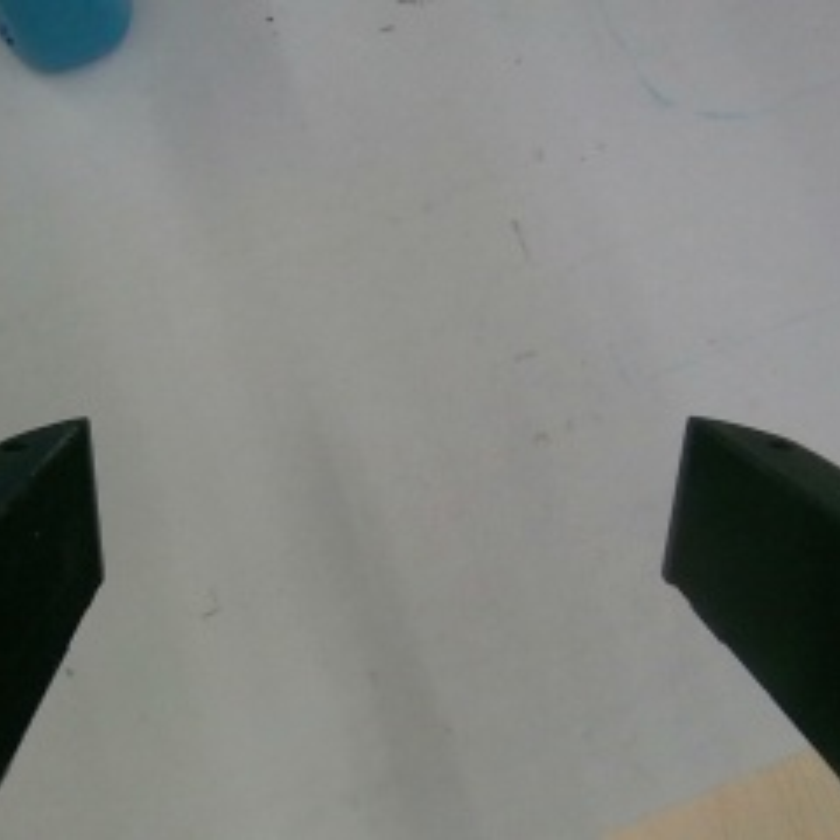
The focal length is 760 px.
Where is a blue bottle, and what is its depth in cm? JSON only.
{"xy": [61, 33], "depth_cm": 24.2}
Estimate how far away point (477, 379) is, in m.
0.245
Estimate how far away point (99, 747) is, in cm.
22.7
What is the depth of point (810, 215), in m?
0.255
